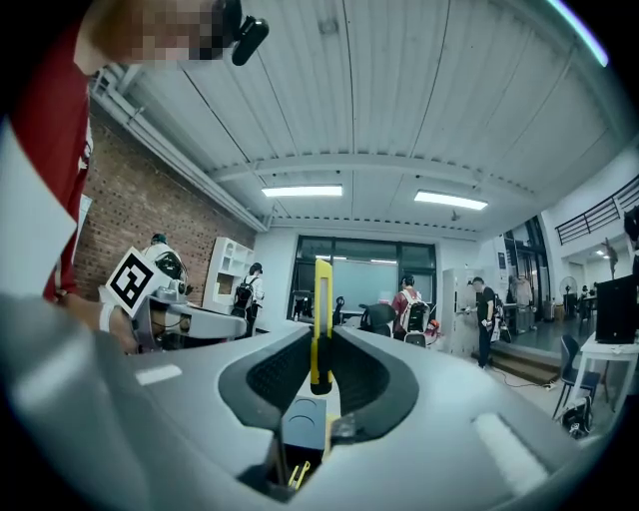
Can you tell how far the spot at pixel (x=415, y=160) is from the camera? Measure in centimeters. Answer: approximately 150.6 cm
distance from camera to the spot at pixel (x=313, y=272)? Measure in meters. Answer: approximately 3.692 m
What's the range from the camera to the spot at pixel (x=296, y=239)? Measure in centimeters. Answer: approximately 377.9 cm
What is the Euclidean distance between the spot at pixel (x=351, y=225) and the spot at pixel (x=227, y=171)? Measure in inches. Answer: approximately 106.4 in
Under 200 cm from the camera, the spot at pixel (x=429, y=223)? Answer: no
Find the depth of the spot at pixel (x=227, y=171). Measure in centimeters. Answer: approximately 200.4 cm
